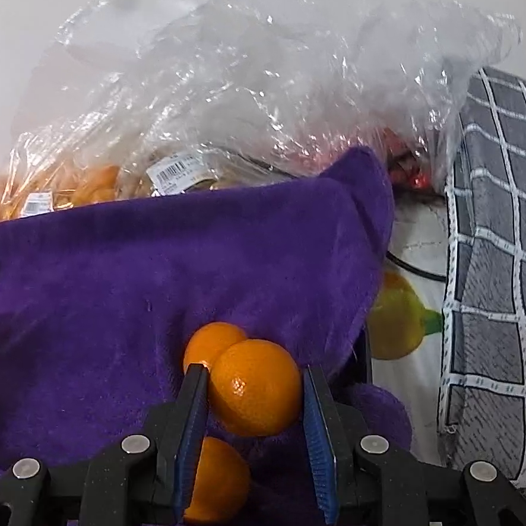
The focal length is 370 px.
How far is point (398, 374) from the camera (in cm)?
16.4
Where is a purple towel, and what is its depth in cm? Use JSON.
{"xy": [94, 300], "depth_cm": 23.0}
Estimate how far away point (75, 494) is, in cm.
6.2
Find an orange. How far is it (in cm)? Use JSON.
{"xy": [255, 377], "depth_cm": 10.7}
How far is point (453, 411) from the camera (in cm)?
12.3
